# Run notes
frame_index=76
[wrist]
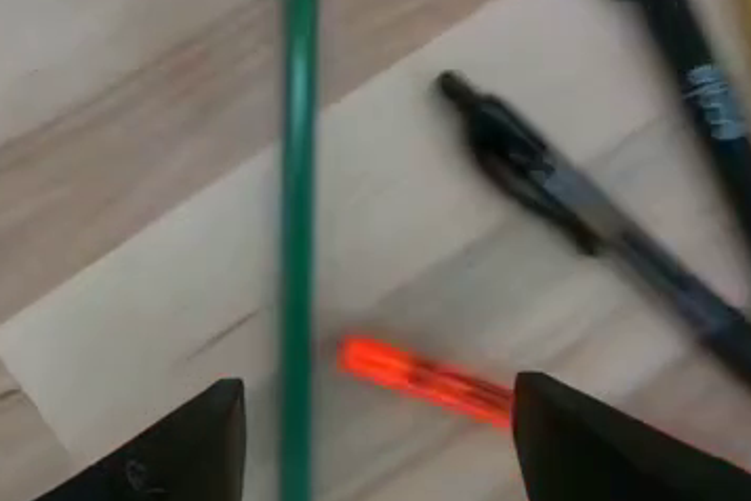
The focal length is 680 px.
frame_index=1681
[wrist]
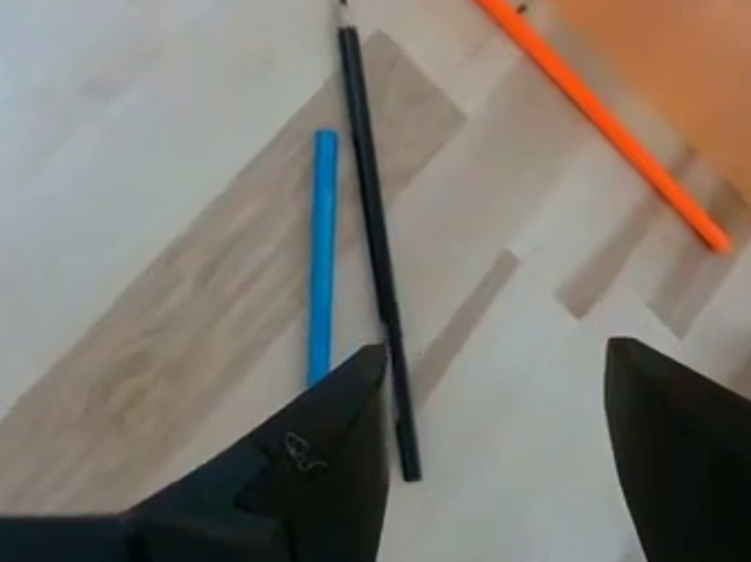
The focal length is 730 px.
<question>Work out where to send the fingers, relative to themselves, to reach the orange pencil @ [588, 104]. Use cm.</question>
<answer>5.2cm right, 1.0cm up and 19.2cm forward in the gripper frame.</answer>
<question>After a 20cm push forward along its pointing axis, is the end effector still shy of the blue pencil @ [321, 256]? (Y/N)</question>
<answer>N.</answer>
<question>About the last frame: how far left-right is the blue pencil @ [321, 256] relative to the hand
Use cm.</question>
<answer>About 4.7cm left.</answer>
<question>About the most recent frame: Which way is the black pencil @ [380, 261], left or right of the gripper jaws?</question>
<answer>I'd say left.</answer>
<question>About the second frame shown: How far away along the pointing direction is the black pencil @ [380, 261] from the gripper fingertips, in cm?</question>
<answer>Around 13.9cm forward.</answer>
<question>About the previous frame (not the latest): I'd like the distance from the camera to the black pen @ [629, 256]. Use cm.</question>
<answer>Its depth is about 15.6cm.</answer>
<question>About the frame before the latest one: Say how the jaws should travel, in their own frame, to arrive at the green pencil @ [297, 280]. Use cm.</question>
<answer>1.4cm left, 0.5cm up and 4.6cm forward.</answer>
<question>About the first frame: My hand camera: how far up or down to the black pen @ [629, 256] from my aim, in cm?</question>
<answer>Offset is 0.9cm up.</answer>
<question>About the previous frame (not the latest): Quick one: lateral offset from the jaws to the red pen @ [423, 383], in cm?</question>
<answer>1.5cm right, more or less.</answer>
